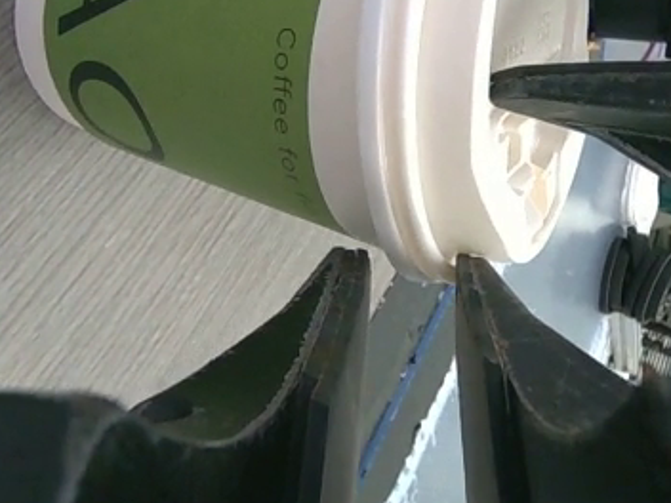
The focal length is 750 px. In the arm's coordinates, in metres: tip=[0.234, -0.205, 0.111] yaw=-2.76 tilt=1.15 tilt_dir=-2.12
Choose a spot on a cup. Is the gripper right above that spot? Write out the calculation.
Cup: at (203, 21)
Where the gripper would land: (63, 182)
Error right in the picture ≈ -0.016 m (measured in the arm's xy plane; from this camera angle, the point appears right of the landing spot)
Error up in the picture ≈ 0.048 m
Picture right, in the arm's axes = (cos(yaw), sin(yaw)) = (cos(-2.76), sin(-2.76)) = (-0.928, -0.372)
Picture up, in the arm's axes = (-sin(yaw), cos(yaw)) = (0.372, -0.928)
Move = error right × picture right + error up × picture up = -0.016 × (-0.928, -0.372) + 0.048 × (0.372, -0.928) = (0.033, -0.039) m
Target = tip + move = (0.234, -0.205) + (0.033, -0.039) = (0.267, -0.244) m
Length of the move = √(0.033² + (-0.039)²) = 0.051 m
Lined up (within 0.02 m)? 0.051 ≥ 0.02, so no
